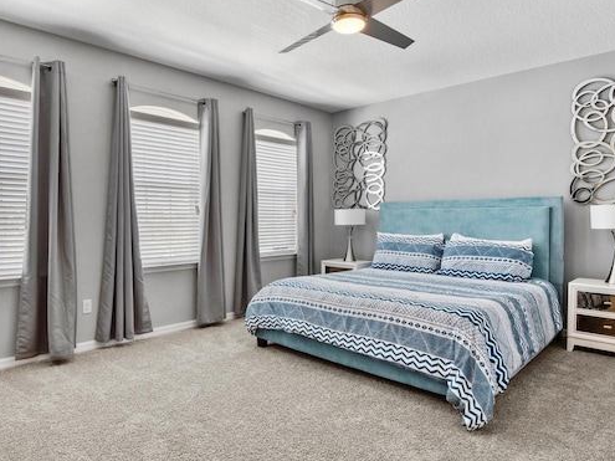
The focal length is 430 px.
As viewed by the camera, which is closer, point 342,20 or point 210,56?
point 342,20

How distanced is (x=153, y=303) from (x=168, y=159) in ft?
4.73

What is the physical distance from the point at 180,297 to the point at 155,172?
1.30m

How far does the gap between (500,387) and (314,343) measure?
133 centimetres

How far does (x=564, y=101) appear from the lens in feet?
13.8

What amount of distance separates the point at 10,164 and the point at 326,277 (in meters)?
2.77

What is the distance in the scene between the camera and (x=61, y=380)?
3028mm

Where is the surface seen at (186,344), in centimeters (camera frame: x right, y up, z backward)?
(-109, -103, -390)

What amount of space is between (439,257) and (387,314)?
1753mm

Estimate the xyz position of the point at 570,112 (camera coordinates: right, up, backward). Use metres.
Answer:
(2.48, 1.12, -4.18)

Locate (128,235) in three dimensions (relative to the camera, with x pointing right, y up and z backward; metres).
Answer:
(-1.61, -0.04, -3.83)

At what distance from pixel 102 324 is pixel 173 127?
2.02 meters

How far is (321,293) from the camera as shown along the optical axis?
11.1 ft

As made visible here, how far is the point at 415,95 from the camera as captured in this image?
17.4 ft

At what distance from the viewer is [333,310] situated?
322cm

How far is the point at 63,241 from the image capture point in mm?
3419

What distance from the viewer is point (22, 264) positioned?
329cm

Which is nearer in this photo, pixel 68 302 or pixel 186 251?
pixel 68 302

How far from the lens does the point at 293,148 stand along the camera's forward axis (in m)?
5.67

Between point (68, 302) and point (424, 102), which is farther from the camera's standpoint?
point (424, 102)

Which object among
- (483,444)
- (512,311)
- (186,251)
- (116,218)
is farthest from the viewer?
(186,251)

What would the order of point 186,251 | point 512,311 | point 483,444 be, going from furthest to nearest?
point 186,251
point 512,311
point 483,444

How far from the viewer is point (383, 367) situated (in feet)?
9.73
